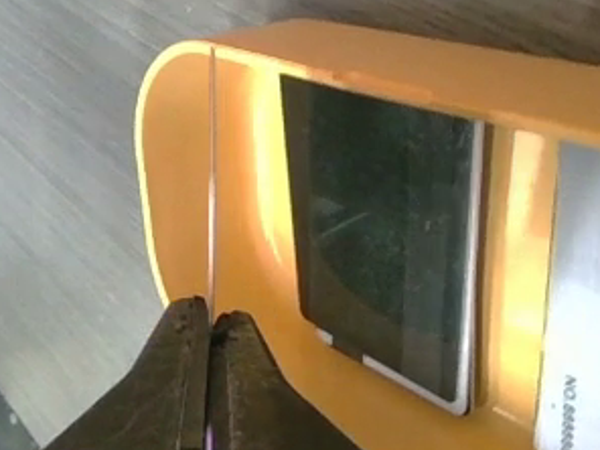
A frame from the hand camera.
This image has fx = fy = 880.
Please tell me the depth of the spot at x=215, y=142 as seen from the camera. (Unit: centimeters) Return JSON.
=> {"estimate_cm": 25.0}
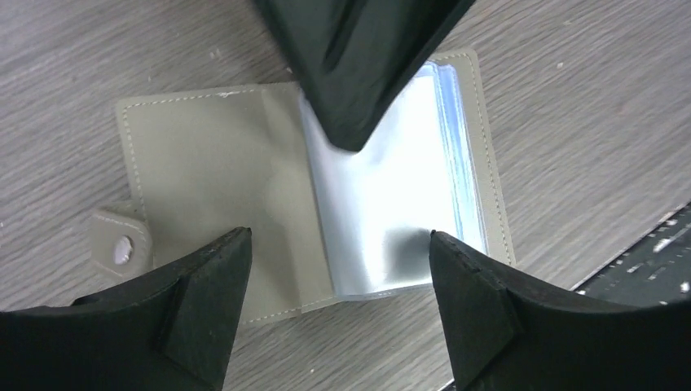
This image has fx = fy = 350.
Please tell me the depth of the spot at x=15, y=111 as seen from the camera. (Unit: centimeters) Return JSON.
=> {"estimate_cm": 14.5}
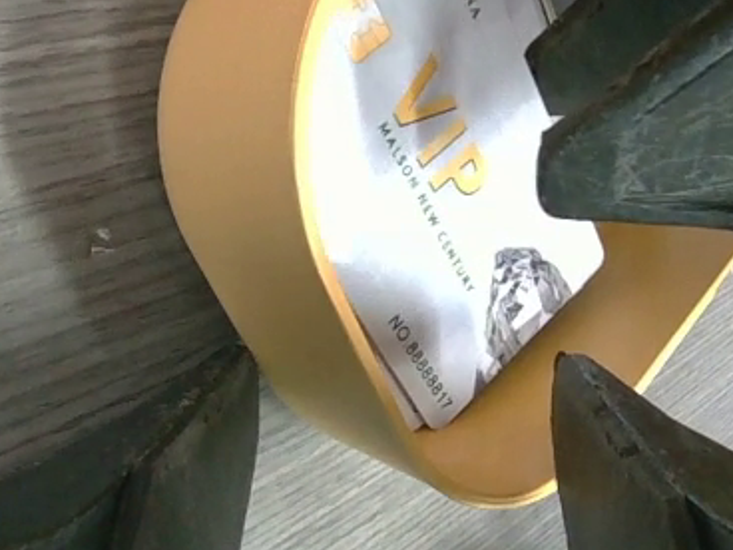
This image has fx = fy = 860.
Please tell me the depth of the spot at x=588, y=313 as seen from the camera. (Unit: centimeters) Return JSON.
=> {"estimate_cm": 17.4}
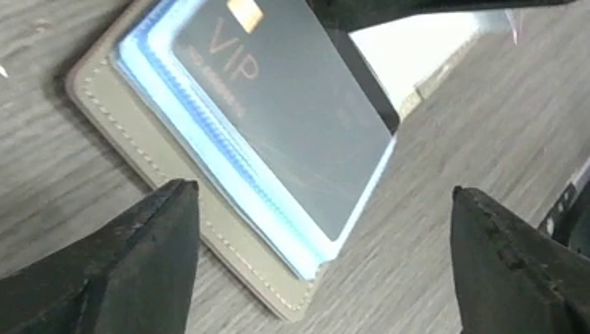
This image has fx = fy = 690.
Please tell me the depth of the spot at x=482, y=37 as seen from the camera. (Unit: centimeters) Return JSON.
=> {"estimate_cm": 31.0}
